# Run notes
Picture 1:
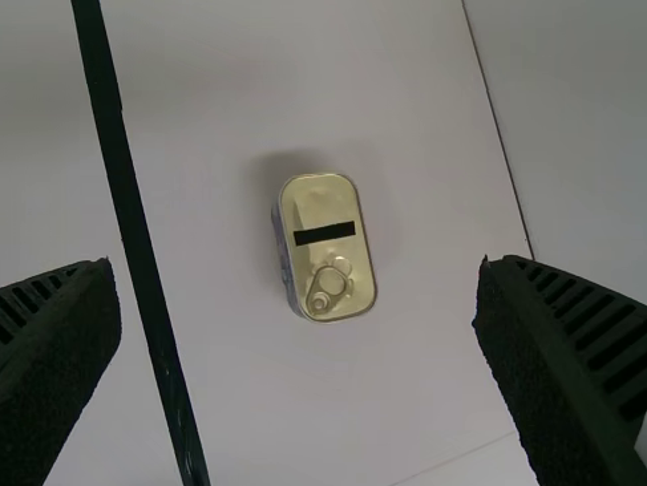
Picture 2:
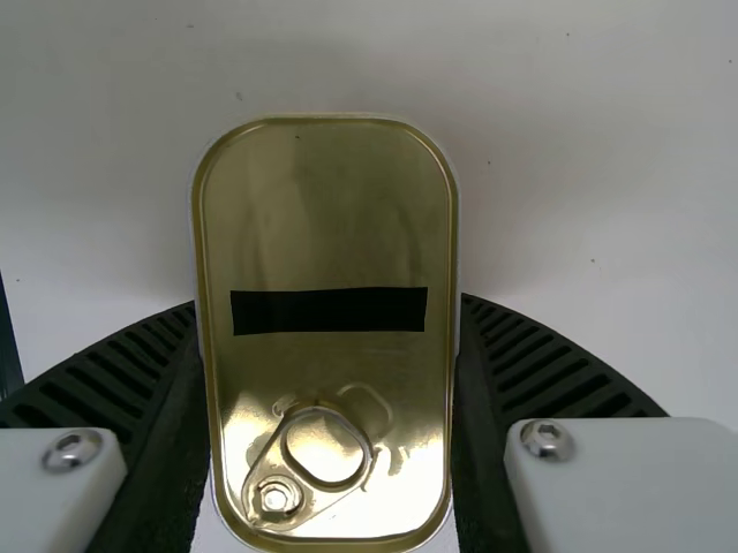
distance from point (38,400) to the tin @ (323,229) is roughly 2 inches
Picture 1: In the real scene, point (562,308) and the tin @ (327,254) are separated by 10 inches, point to point.
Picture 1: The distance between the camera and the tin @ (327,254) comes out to 14 inches.
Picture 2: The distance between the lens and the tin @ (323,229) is 4 inches.
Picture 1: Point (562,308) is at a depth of 4 inches.
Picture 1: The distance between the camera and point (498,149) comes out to 18 inches.
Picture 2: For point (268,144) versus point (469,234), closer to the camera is point (268,144).
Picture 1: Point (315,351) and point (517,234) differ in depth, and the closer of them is point (315,351).
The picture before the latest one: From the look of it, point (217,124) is 15 inches from the camera.
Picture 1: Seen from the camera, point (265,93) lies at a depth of 16 inches.
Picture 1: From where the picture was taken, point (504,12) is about 17 inches away.
